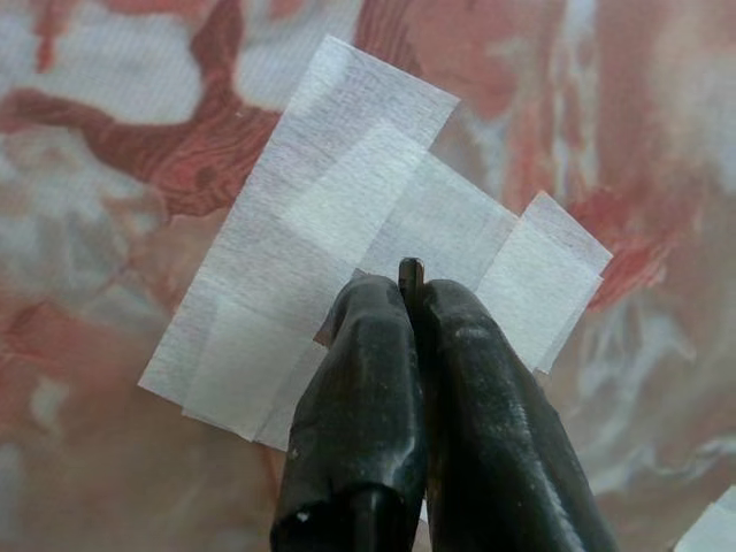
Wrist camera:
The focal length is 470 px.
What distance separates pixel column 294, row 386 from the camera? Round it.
13 cm
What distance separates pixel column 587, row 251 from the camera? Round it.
13 cm
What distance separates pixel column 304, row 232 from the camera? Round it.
11 cm
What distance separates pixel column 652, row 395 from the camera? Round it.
16 cm
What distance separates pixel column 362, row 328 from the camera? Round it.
7 cm
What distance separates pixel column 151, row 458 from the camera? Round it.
12 cm
